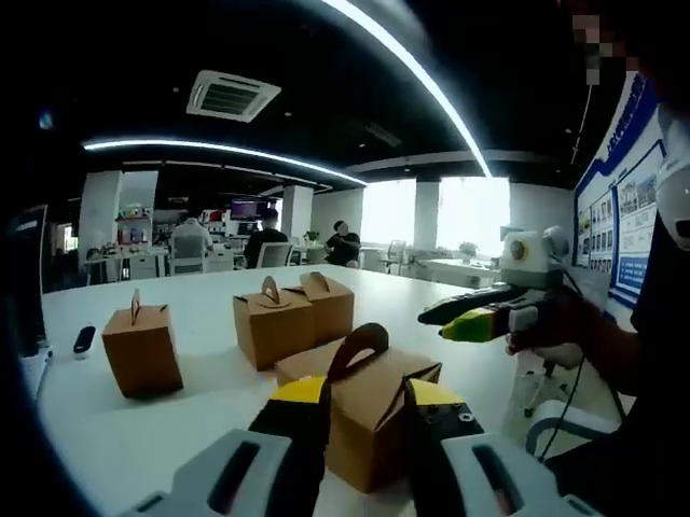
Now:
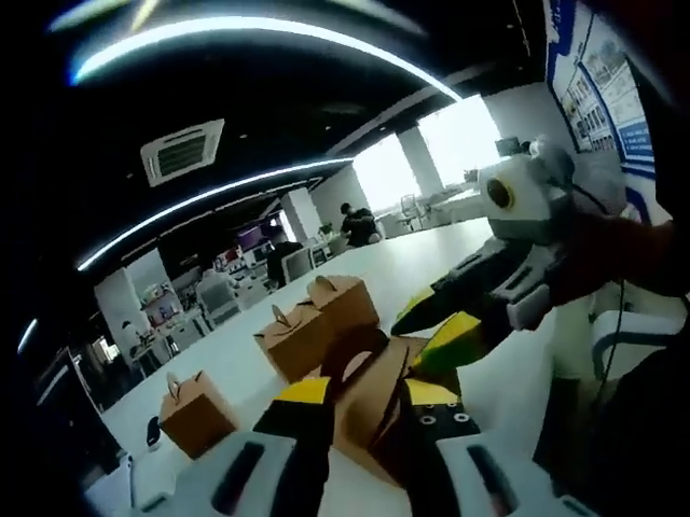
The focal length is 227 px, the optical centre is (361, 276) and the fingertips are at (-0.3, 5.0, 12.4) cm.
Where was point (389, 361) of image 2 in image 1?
[387, 365]
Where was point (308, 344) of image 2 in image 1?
[287, 330]
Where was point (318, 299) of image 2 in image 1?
[310, 292]
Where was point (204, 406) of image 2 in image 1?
[161, 341]
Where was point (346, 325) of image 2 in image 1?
[325, 328]
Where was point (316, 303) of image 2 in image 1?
[308, 294]
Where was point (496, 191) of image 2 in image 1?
[517, 248]
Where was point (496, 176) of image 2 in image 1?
[519, 238]
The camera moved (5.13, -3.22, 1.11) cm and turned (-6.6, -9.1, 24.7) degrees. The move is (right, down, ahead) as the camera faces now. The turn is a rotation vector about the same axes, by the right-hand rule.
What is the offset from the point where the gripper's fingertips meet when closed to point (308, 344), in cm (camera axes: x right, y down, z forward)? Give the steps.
Same point in image 1: (287, 330)
Lens distortion: small
Without the rotation = (287, 330) rotated by (6.6, 9.1, -24.7) degrees = (348, 319)
Disparity in x = 348 - 308 = 40 px
Pixels from centre = 348 - 361 = -13 px
Depth = (focal length * move right - pixels from centre * move ahead) / disparity = (227 * 5.13 - (-13) * 1.11) / 40 = (1164.51 - (-14.43)) / 40 = 1178.94 / 40 = 29.5 cm
Right of the camera ~ -7.2 cm
Down from the camera ~ 9.2 cm
Offset = (right, down, depth) - fingertips = (-7.2, 9.2, 29.5) - (-0.3, 5.0, 12.4) = (-6.9, 4.2, 17.1) cm
Is that point where the fingertips would close? no
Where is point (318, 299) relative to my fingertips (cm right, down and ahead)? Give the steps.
Same point in image 1: (310, 292)
Lens distortion: small
Without the rotation = (310, 292) rotated by (6.6, 9.1, -24.7) degrees = (352, 278)
Disparity in x = 352 - 318 = 34 px
Pixels from centre = 352 - 361 = -9 px
Depth = (focal length * move right - pixels from centre * move ahead) / disparity = (227 * 5.13 - (-9) * 1.11) / 34 = (1164.51 - (-9.99)) / 34 = 1174.5 / 34 = 34.5 cm
Right of the camera = (x - centre x) * depth / focal length = (318 - 361) * 34.5 / 227 = -6.5 cm
Down from the camera = (y - centre y) * depth / focal length = (299 - 276) * 34.5 / 227 = 3.5 cm
Offset = (right, down, depth) - fingertips = (-6.5, 3.5, 34.5) - (-0.3, 5.0, 12.4) = (-6.2, -1.5, 22.1) cm
Is that point where the fingertips would close? no
